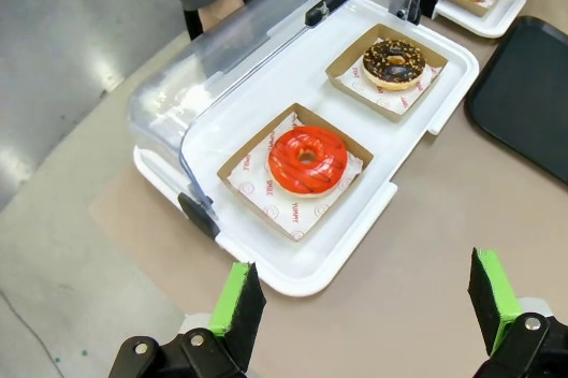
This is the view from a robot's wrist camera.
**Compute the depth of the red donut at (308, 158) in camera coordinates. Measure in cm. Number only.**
46.6

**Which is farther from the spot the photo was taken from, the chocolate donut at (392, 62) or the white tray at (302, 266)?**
chocolate donut

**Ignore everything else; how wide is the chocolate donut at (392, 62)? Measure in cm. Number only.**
9.2

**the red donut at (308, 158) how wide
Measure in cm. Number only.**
8.9

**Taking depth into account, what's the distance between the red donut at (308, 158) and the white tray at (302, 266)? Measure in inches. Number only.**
5.1

